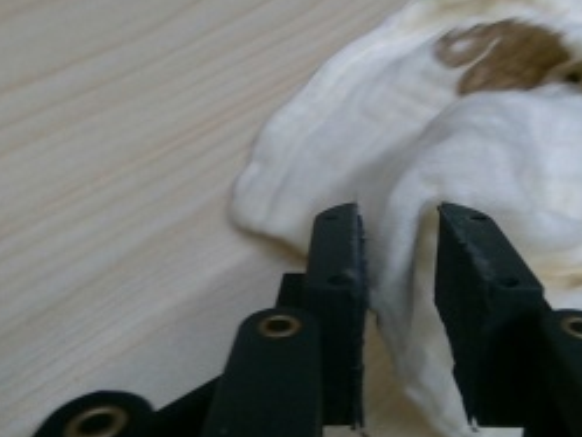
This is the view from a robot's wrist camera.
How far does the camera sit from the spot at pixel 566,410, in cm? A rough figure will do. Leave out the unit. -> 6
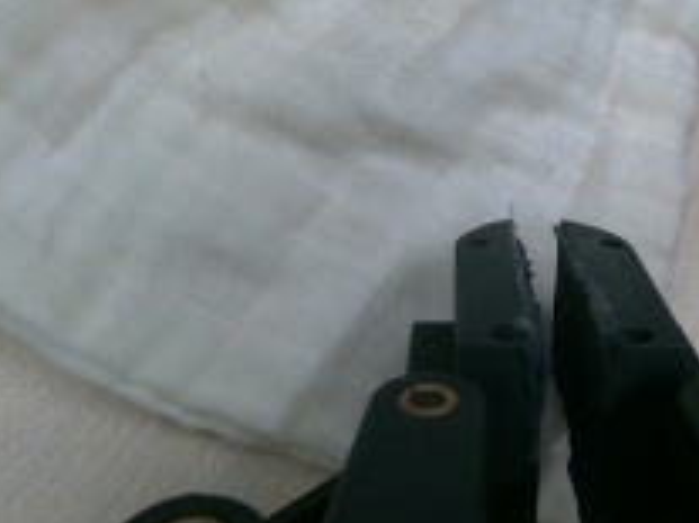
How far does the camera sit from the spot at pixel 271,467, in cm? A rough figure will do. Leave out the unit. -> 9
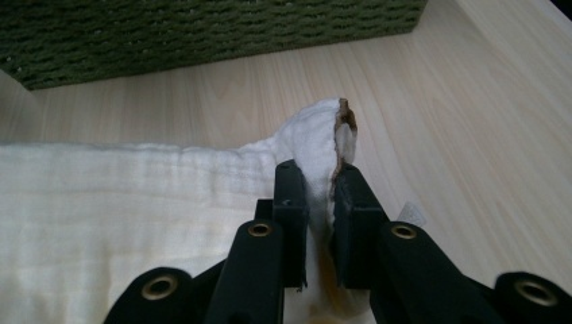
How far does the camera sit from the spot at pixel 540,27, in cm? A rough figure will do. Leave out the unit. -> 30
